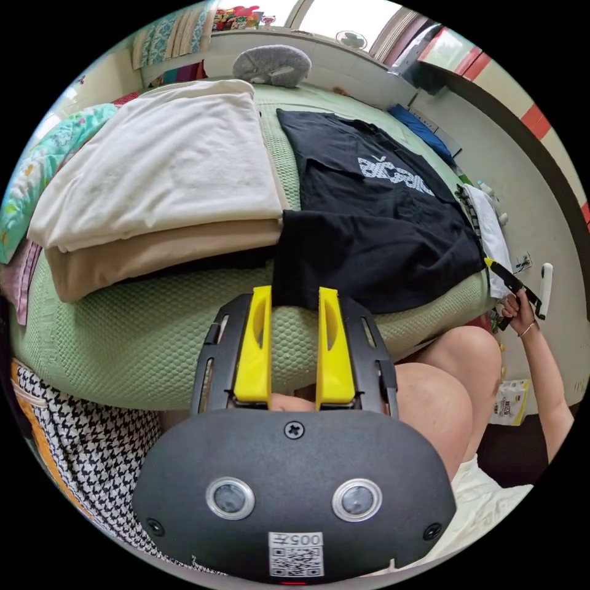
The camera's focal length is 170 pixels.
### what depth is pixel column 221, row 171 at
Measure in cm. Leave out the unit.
15.2

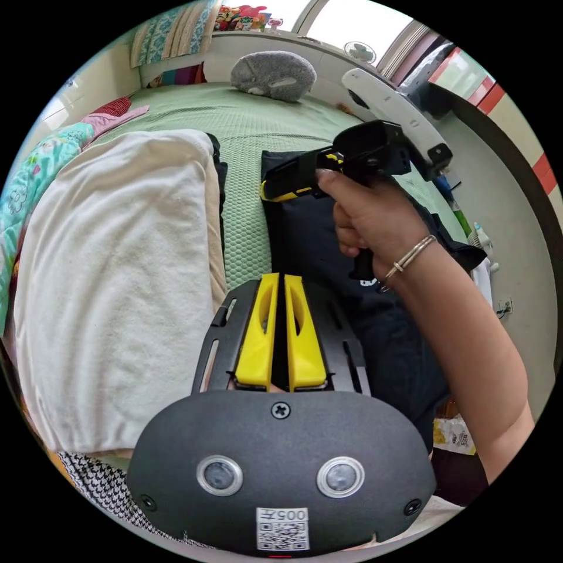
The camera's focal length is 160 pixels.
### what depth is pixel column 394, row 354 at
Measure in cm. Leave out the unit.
25.9

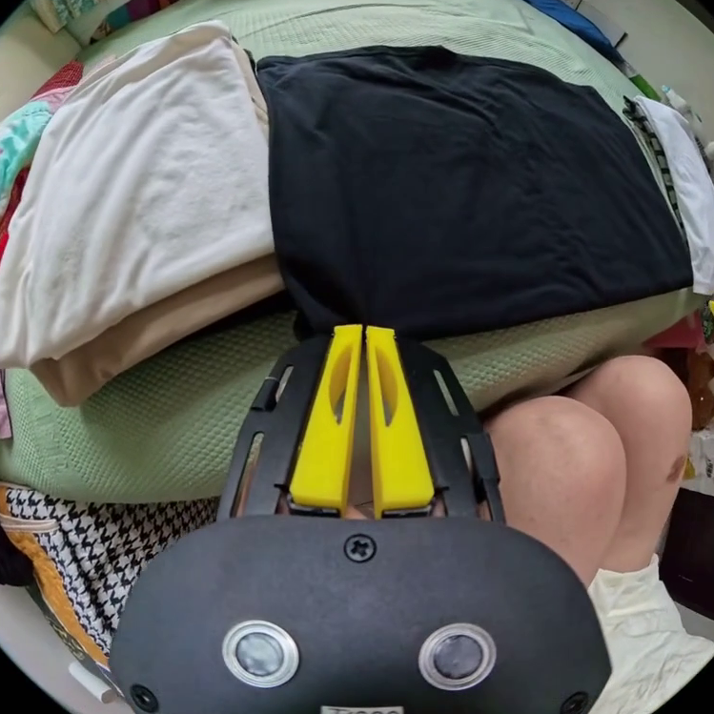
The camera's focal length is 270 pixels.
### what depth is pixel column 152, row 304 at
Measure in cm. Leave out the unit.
17.4

